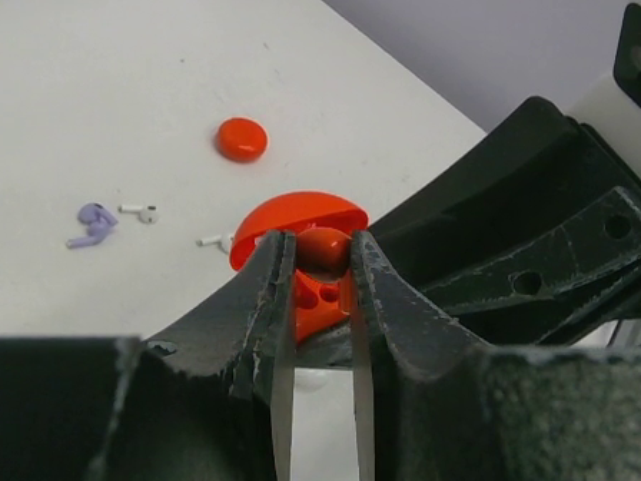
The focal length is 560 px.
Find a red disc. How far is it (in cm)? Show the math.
Pixel: (242, 139)
Opposite edges: (216, 139), (266, 139)
Span in pixels = 266 - 216 = 50 px
Real span ≈ 4.8 cm
Depth = focal length * real span / span in pixels = 560 * 4.8 / 50 = 53.8 cm
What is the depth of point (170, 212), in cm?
47.2
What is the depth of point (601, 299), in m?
0.19
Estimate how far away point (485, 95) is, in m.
0.75
